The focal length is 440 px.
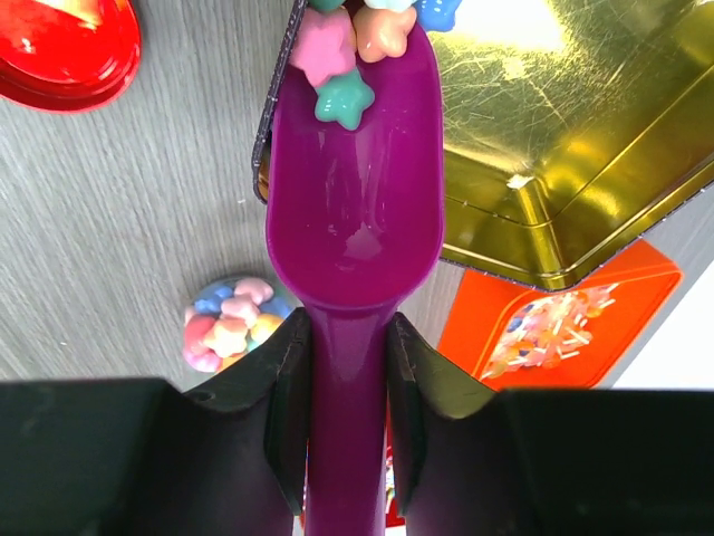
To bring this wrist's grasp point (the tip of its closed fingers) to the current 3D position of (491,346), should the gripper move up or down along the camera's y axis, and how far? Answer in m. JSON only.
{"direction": "down", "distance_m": 0.043}

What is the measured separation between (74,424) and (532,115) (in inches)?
10.11

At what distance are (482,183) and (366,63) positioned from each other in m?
0.135

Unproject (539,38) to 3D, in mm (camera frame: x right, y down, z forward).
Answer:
(89, -113, 213)

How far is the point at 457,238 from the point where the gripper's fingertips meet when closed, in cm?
10.4

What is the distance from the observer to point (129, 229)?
23.3 centimetres

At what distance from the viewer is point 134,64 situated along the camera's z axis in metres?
0.175

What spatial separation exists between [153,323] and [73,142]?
0.410ft

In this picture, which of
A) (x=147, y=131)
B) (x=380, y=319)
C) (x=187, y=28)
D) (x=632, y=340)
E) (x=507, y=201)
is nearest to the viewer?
(x=380, y=319)

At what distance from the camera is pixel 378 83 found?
0.472 feet

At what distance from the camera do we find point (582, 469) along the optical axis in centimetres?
3.0

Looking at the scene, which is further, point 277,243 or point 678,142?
point 678,142

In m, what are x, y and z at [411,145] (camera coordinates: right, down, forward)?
(0.017, -0.039, 0.140)

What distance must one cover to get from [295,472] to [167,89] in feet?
0.580

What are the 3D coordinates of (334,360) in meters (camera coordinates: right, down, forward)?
(-0.007, 0.026, 0.123)

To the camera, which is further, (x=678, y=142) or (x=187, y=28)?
(x=678, y=142)

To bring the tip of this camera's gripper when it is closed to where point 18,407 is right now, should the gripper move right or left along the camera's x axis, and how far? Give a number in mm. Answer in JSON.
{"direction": "left", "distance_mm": 23}

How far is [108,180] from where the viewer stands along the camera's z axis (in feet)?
0.696

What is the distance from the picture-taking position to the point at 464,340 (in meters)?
0.371

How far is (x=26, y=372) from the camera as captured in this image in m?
0.270

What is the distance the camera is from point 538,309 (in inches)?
16.48

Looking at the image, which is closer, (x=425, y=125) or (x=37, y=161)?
(x=425, y=125)

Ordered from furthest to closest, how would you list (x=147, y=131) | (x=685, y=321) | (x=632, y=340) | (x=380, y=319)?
(x=685, y=321) > (x=632, y=340) > (x=147, y=131) > (x=380, y=319)

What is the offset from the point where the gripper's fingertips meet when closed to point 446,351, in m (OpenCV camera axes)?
(0.084, 0.059, 0.252)

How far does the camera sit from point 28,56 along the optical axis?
0.553ft

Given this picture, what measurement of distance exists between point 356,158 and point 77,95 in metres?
0.127

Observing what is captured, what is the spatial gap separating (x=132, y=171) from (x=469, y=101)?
17.7cm
